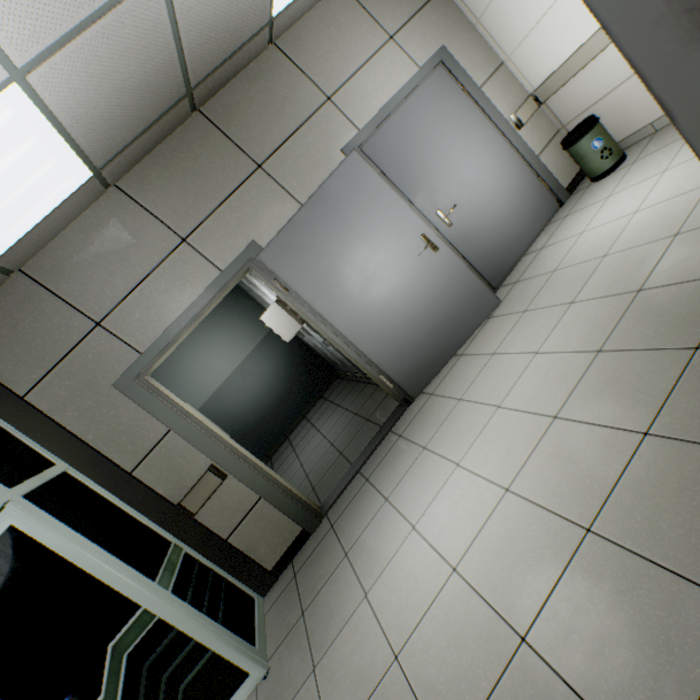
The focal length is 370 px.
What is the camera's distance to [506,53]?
409 centimetres

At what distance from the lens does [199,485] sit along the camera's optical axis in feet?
10.4

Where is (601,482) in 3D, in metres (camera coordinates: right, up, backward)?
(1.11, -0.58, -1.61)

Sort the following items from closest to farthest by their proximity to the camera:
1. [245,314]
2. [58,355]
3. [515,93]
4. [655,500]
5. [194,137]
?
[655,500] < [58,355] < [194,137] < [515,93] < [245,314]

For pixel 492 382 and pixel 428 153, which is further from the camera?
pixel 428 153

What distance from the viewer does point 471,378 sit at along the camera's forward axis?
3.14m

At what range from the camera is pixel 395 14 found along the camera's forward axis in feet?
12.6

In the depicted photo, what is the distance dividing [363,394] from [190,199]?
3193 mm

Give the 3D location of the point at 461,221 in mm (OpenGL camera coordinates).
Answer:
(1198, 1380, -3956)

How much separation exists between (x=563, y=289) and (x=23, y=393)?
4.39 meters

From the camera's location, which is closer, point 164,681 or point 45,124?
point 45,124

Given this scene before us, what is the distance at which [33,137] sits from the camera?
7.24ft

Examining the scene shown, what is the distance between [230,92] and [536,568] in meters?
4.21

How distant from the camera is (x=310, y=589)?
2.81m

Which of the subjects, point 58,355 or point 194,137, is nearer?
point 58,355

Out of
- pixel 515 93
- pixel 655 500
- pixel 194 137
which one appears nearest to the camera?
pixel 655 500

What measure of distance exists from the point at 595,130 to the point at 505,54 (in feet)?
4.45

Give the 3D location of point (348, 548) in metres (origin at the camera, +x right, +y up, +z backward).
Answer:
(-0.01, -1.52, -2.79)

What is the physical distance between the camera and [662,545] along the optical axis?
127 centimetres

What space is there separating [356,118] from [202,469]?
366 cm

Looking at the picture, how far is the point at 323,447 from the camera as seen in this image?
4961 millimetres

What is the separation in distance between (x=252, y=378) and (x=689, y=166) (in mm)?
6394

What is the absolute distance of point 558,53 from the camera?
12.4 feet
